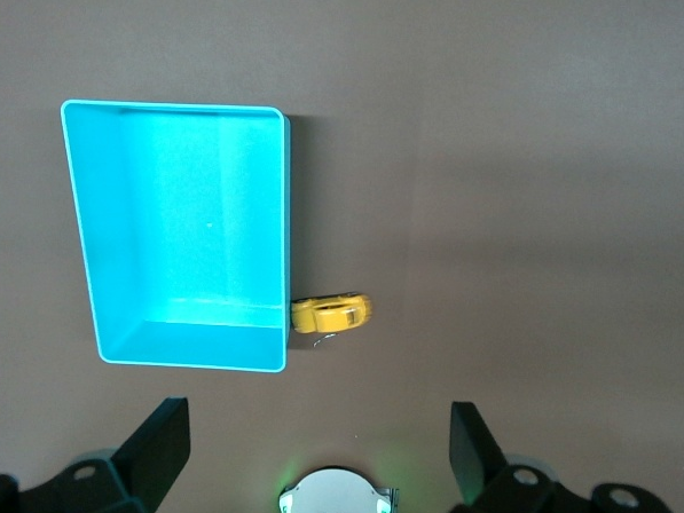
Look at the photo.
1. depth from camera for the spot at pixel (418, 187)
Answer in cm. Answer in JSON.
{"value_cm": 58.9}
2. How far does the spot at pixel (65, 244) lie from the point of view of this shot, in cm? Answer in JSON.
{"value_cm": 63.2}
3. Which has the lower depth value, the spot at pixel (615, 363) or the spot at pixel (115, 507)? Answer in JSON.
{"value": "spot at pixel (115, 507)"}
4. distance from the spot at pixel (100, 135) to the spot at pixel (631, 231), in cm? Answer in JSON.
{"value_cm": 69.9}
